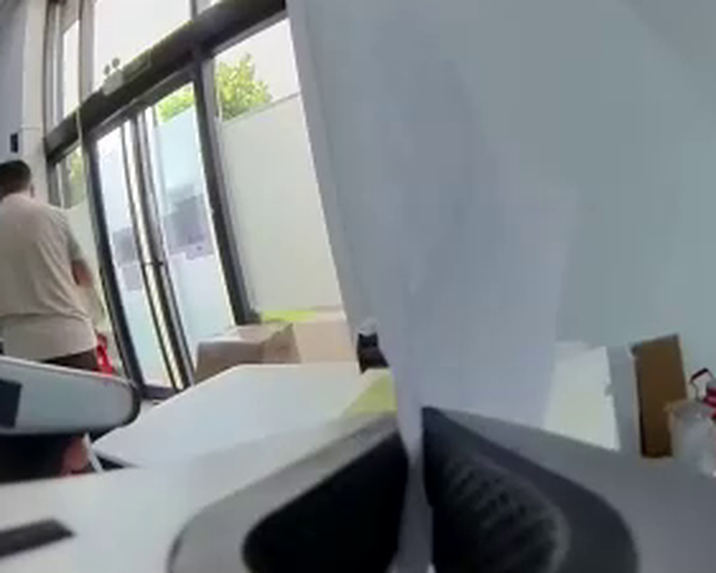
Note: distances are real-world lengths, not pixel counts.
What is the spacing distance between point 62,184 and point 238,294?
309.2 cm

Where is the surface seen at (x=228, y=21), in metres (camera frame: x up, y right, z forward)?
(1.724, -0.921, 2.165)

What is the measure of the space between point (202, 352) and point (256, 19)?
2.06 m

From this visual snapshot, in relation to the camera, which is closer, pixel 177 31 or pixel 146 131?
pixel 177 31

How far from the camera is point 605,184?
3.876 ft

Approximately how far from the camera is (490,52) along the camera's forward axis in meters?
1.25

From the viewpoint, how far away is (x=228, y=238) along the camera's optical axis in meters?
2.52

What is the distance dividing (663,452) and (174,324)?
3.17 metres

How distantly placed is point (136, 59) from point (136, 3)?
29.80 inches

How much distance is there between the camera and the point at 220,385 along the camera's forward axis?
123.0cm

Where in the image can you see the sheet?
(424, 82)

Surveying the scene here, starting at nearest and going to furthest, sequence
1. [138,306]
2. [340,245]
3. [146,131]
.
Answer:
1. [340,245]
2. [146,131]
3. [138,306]

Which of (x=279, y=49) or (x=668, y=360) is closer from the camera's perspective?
(x=668, y=360)

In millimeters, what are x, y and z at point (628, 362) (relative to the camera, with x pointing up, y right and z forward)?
(-286, 890, 1113)

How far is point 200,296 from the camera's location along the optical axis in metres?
2.82

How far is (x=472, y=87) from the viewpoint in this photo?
51.92 inches

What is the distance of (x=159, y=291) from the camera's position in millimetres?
3011

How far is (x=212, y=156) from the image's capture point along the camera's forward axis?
2462 millimetres
